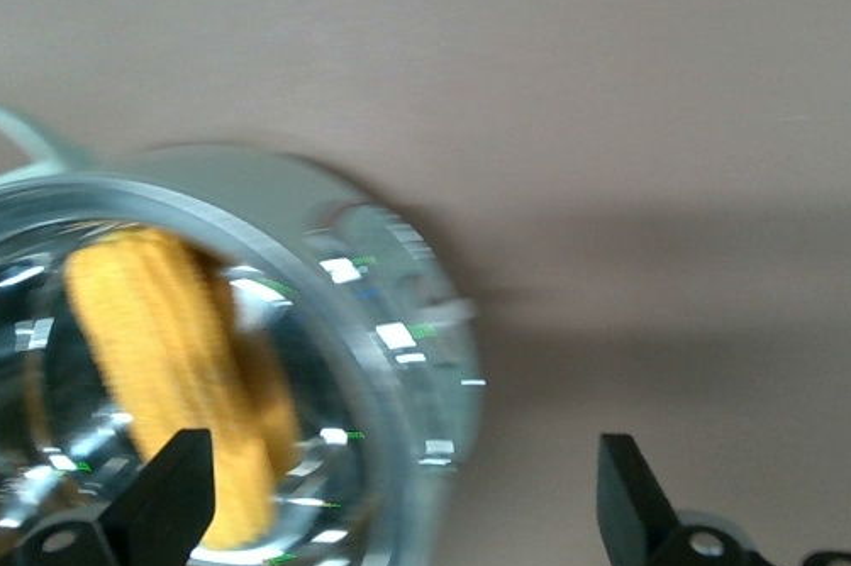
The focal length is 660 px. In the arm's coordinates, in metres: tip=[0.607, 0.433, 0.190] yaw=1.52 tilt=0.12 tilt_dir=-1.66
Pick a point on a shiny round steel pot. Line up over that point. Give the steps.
Shiny round steel pot: pixel (400, 363)
Going straight down, the gripper lands at: (473, 283)
Gap right in the picture ≈ -0.016 m
Gap up in the picture ≈ -0.003 m
Picture right, in the arm's axes = (cos(yaw), sin(yaw)) = (cos(1.52), sin(1.52)) = (0.051, 0.999)
Picture up, in the arm's axes = (-sin(yaw), cos(yaw)) = (-0.999, 0.051)
Move = gap right × picture right + gap up × picture up = -0.016 × (0.051, 0.999) + (-0.003) × (-0.999, 0.051) = (0.002, -0.016) m
New position = tip + move = (0.607, 0.433) + (0.002, -0.016) = (0.609, 0.417) m
Length of the move = √(0.002² + (-0.016)²) = 0.016 m
Already lined up (within 0.02 m)? 0.016 < 0.02, so yes
